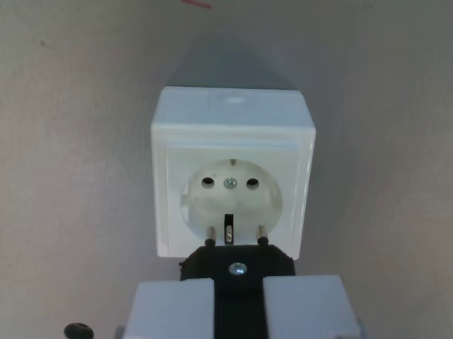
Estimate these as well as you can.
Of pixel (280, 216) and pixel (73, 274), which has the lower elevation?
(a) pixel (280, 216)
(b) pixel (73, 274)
b
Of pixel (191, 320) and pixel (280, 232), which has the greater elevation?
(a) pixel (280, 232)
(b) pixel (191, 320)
b
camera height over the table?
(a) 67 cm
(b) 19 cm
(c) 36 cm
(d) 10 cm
b
